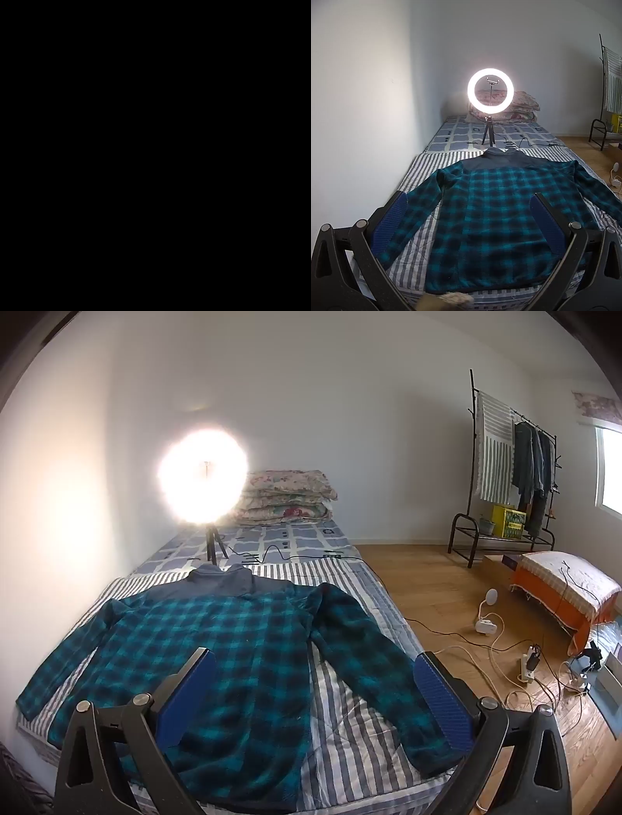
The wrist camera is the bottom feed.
[request] Please tell me the depth of the spot at x=347, y=782 as seen from the camera. [metres]
[reply] Approximately 0.23 meters
[request] Please tell me the depth of the spot at x=347, y=587 as seen from the camera. [metres]
[reply] Approximately 0.73 meters
[request] Please tell me the depth of the spot at x=300, y=471 as seen from the camera. [metres]
[reply] Approximately 1.68 meters
[request] Please tell me the depth of the spot at x=306, y=511 as seen from the camera. [metres]
[reply] Approximately 1.42 meters
